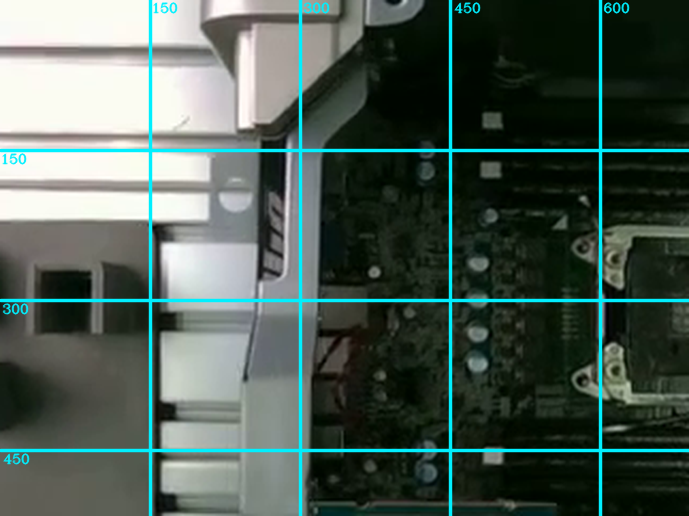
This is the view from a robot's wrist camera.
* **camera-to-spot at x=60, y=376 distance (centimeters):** 37
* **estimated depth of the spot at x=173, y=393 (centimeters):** 37
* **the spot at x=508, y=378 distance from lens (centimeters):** 35
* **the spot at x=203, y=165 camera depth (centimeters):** 38
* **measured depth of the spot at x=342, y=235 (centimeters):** 36
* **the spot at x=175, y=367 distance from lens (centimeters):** 38
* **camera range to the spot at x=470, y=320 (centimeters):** 35
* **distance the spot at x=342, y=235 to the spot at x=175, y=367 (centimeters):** 9
